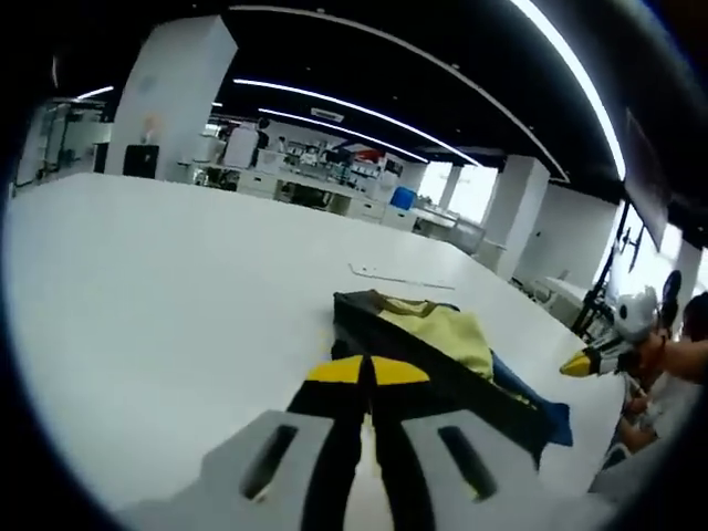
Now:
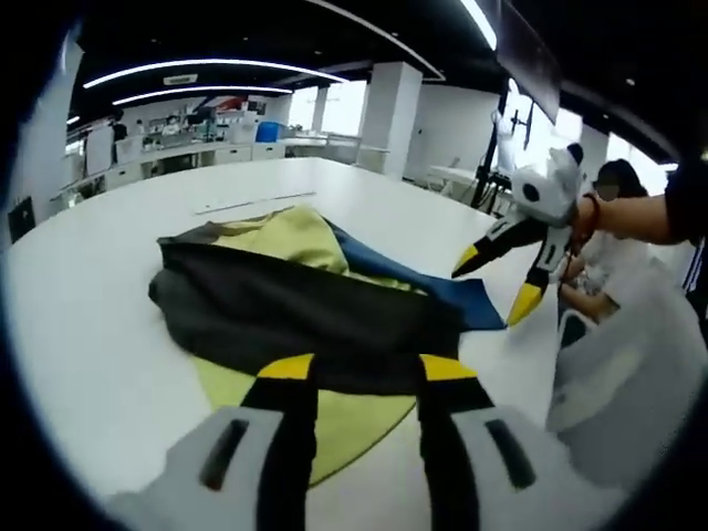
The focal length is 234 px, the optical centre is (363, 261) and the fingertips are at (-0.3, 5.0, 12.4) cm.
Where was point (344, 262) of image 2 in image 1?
[491, 373]
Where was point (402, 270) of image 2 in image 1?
[526, 388]
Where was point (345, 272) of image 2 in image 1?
[490, 380]
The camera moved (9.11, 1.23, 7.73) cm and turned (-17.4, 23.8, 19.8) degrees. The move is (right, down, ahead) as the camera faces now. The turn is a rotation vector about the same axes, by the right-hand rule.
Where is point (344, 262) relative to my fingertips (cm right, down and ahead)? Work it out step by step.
In image 1: (491, 373)
Lens distortion: too large to triangulate
Estimated depth ≈ 23.1 cm
Right of the camera = (x − centre x) × depth / focal length = (344 − 363) × 23.1 / 234 = -1.9 cm
Down from the camera = (y − centre y) × depth / focal length = (262 − 261) × 23.1 / 234 = 0.1 cm
From the fingertips = (right, down, depth) − fingertips = (-1.9, 0.1, 23.1) − (-0.3, 5.0, 12.4) = (-1.6, -4.9, 10.7) cm
Between the fingers? no
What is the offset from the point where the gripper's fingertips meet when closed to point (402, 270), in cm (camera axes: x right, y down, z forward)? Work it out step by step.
In image 1: (526, 388)
Lens distortion: too large to triangulate
Estimated depth ≈ 23.2 cm
Right of the camera = (x − centre x) × depth / focal length = (402 − 363) × 23.2 / 234 = 3.9 cm
Down from the camera = (y − centre y) × depth / focal length = (270 − 261) × 23.2 / 234 = 0.9 cm
From the fingertips = (right, down, depth) − fingertips = (3.9, 0.9, 23.2) − (-0.3, 5.0, 12.4) = (4.2, -4.1, 10.8) cm
Between the fingers? no
